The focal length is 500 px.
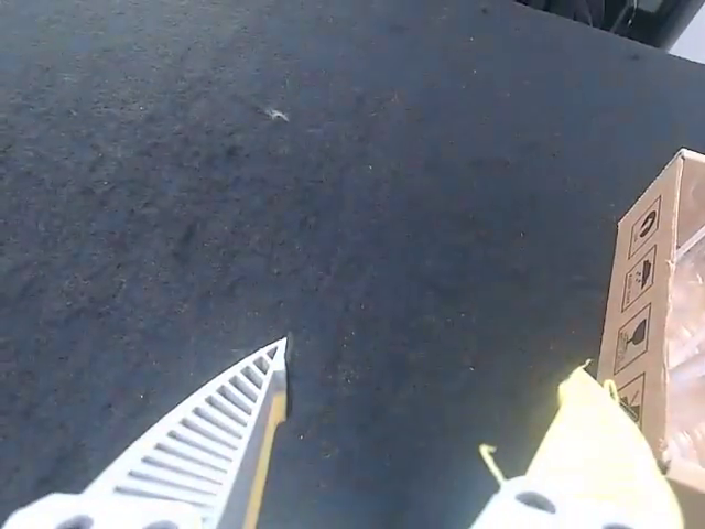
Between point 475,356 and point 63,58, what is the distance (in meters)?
0.27

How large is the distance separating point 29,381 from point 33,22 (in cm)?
22.6

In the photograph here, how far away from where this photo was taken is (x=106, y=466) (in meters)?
0.17

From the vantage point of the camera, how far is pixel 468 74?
32.2 centimetres

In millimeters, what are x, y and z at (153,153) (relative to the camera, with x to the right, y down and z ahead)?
(-93, -52, 253)

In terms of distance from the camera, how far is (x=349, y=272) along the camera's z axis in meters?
0.23

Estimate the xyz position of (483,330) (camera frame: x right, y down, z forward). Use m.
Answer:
(0.064, 0.032, 0.222)

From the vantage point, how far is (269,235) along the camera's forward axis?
235 millimetres

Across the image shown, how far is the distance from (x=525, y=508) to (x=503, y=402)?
0.14 m

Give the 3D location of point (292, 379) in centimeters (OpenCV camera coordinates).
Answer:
(-1.9, 4.9, 19.9)

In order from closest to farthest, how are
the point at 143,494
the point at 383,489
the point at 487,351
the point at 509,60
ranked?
the point at 143,494, the point at 383,489, the point at 487,351, the point at 509,60

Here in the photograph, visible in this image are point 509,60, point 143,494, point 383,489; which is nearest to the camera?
point 143,494

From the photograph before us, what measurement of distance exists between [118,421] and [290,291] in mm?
83

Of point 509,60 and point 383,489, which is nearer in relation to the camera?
point 383,489

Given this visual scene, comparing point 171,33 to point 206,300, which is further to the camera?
point 171,33

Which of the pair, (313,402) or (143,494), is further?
(313,402)

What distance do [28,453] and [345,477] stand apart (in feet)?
0.36

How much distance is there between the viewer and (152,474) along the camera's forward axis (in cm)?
8.3

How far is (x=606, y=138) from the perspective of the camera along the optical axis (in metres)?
0.30

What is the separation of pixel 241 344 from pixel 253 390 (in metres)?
0.10

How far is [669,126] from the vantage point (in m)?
0.32

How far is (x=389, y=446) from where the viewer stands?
190mm

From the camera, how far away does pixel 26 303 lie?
202 millimetres
